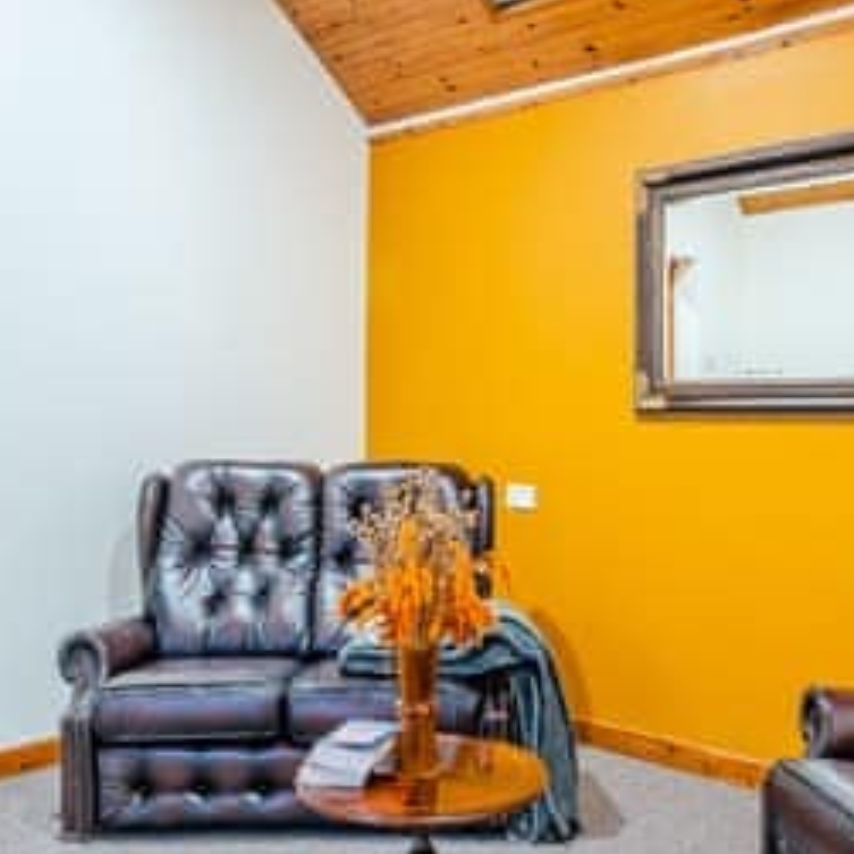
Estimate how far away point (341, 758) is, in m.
2.502
